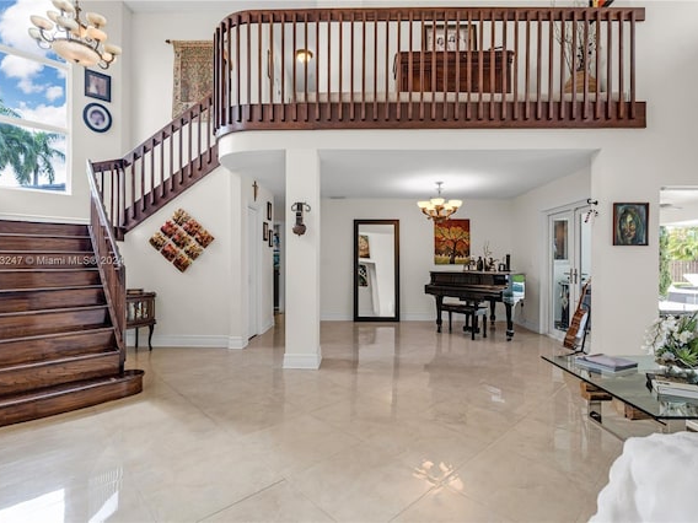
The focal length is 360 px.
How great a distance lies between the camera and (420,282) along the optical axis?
6.79m

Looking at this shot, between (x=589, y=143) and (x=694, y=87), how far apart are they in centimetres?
112

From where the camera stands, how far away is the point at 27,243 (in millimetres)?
4184

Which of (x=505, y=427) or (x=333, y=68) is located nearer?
(x=505, y=427)

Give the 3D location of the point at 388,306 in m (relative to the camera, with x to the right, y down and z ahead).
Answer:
(0.77, 0.85, 6.71)

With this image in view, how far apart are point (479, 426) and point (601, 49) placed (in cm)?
431

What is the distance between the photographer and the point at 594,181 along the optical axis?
3644 millimetres

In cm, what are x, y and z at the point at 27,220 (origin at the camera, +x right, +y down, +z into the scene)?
(-442, -57, 507)

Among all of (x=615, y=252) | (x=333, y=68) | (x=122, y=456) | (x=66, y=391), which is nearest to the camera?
(x=122, y=456)

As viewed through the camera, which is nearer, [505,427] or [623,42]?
[505,427]

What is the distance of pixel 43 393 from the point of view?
2.79 m

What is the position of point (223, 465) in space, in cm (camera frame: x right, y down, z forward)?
(-71, 116, 205)

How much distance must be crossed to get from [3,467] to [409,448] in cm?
232

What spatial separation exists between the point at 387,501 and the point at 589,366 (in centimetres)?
141

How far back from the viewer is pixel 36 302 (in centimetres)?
341

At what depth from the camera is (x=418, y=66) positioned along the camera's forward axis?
4097mm

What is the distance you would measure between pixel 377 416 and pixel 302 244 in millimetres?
1888

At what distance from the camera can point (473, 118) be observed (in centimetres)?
359

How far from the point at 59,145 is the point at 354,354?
5.30 m

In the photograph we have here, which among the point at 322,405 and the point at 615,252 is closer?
the point at 322,405

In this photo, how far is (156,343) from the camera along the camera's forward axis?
4.95 m

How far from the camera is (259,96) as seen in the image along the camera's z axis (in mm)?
3603

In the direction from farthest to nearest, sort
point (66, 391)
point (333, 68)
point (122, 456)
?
point (333, 68)
point (66, 391)
point (122, 456)
